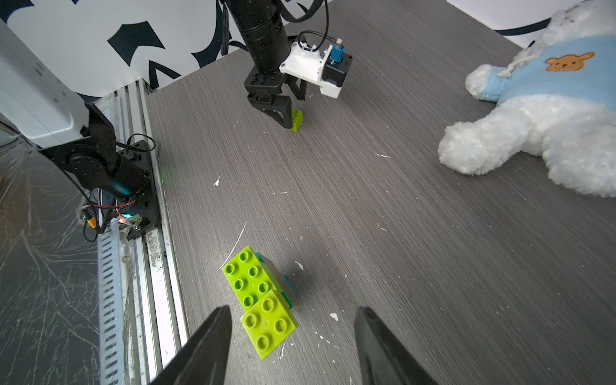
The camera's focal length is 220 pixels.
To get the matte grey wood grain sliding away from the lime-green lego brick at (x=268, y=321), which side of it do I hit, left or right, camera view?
left
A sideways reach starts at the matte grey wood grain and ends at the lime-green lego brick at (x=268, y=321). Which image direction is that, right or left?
left
